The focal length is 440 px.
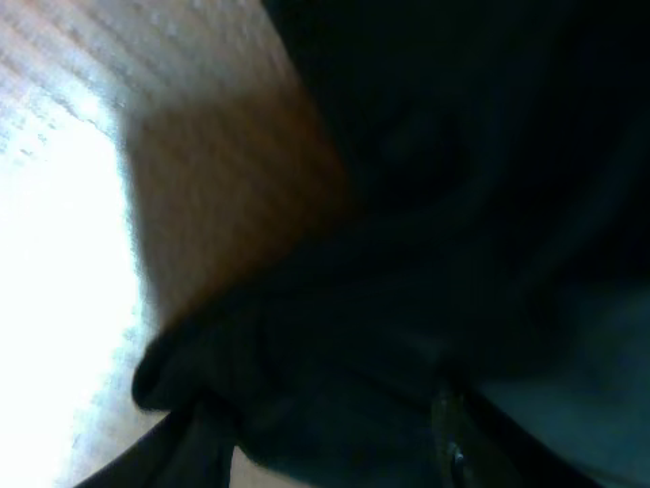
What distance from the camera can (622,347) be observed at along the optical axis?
3.64 inches

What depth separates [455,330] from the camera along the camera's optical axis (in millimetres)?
89

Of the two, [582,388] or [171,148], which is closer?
[171,148]

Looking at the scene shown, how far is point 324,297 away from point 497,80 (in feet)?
0.161

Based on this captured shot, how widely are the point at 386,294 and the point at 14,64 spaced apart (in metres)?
0.071

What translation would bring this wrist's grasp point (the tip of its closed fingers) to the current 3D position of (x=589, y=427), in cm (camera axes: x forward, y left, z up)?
(0.7, -6.1, -1.0)

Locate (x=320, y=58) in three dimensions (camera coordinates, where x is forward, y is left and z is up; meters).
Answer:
(0.070, 0.001, 0.030)

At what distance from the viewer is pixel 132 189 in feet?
0.252

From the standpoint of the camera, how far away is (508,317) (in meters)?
0.088

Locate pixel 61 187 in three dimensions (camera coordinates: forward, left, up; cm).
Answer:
(7.5, 4.4, 0.9)

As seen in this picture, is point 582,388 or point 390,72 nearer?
point 390,72

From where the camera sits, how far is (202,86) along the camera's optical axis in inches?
2.81

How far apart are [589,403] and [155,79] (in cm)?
11.1

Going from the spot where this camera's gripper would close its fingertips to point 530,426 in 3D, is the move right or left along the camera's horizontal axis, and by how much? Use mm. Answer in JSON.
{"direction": "right", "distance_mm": 47}

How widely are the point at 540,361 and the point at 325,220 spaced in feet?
0.181

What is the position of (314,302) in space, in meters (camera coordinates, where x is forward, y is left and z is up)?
(0.085, 0.002, -0.011)

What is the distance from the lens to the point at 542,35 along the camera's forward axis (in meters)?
0.070

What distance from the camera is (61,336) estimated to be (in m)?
0.087

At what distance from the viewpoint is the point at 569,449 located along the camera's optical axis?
0.105 m

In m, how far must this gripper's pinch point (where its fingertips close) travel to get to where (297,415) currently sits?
0.008

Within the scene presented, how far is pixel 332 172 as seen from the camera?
0.265ft

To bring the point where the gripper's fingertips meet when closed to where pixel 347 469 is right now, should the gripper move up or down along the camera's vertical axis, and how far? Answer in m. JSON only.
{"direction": "down", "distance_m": 0.021}

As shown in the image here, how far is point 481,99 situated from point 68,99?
6.6 cm

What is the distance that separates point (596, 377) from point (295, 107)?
0.086 m
